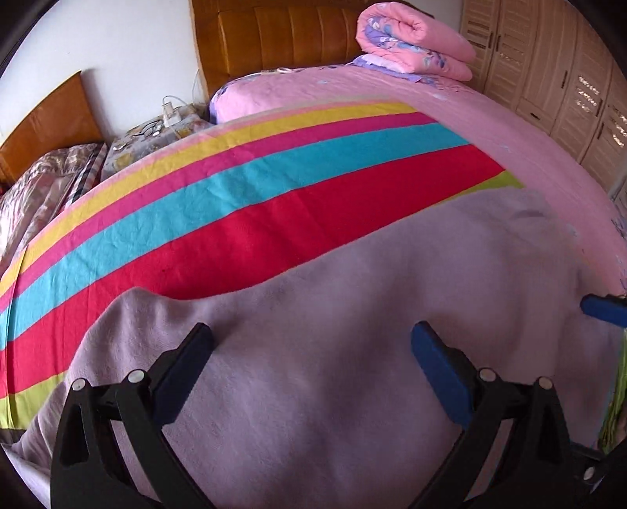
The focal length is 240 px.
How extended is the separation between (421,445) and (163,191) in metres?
0.263

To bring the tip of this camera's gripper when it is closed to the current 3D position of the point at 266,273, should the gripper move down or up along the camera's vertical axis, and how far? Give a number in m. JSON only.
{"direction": "up", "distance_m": 0.025}

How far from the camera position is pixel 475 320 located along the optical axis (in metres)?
0.106

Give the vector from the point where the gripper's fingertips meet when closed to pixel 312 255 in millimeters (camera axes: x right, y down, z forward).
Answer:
(0, -36, 17)

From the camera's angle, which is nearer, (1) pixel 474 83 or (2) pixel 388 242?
(2) pixel 388 242

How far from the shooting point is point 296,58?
3.097 ft

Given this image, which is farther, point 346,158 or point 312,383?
point 346,158

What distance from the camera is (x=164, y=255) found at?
14.8cm

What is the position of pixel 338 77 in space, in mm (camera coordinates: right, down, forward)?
(109, -766, 815)

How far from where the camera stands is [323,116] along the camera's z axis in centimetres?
26.9

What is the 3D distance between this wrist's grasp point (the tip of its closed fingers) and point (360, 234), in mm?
65

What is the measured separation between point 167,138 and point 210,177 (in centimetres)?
85.3

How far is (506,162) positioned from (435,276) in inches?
23.04

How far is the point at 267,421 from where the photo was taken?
8.3 cm

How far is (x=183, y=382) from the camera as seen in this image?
74 millimetres

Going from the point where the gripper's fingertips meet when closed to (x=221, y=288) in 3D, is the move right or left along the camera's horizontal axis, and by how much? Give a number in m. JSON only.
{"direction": "left", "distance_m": 0.053}

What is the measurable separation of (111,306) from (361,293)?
0.136 meters

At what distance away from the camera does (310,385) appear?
0.303 ft

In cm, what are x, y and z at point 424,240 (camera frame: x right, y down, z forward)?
(6.8, -1.1, 13.5)

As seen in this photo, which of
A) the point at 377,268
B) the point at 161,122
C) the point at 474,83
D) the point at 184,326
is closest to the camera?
the point at 184,326

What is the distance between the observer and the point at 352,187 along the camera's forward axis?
0.186m

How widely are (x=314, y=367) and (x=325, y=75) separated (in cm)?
112.1

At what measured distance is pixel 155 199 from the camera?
0.184 metres

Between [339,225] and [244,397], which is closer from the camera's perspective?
[244,397]

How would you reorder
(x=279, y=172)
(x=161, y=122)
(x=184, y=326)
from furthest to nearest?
(x=161, y=122) > (x=279, y=172) > (x=184, y=326)

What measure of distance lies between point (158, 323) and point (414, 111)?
1.347ft

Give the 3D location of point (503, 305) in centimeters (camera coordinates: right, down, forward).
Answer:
(11.2, 2.9, 10.8)
